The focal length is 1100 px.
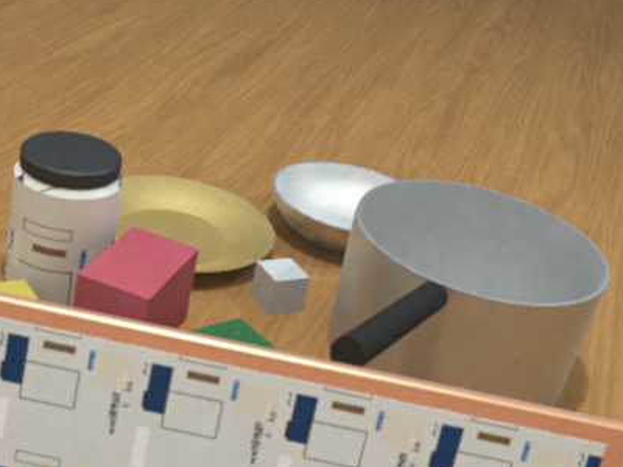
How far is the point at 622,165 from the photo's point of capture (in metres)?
1.429

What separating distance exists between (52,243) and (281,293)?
199 millimetres

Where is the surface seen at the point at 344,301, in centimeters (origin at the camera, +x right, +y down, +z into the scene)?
(2.6, 5.3, 86.8)

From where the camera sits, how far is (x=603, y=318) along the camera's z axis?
1.047m

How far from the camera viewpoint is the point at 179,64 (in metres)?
1.432

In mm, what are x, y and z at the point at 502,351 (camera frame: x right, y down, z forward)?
(137, 85, 804)

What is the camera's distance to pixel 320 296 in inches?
38.16

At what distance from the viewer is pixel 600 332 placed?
102.1 cm

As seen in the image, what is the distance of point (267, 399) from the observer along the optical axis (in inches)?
18.57

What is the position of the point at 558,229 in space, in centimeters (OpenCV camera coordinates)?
(20.4, -0.3, 93.6)

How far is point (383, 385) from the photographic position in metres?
0.471

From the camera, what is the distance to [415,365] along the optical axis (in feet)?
2.691

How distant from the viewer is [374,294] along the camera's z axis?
2.715 ft
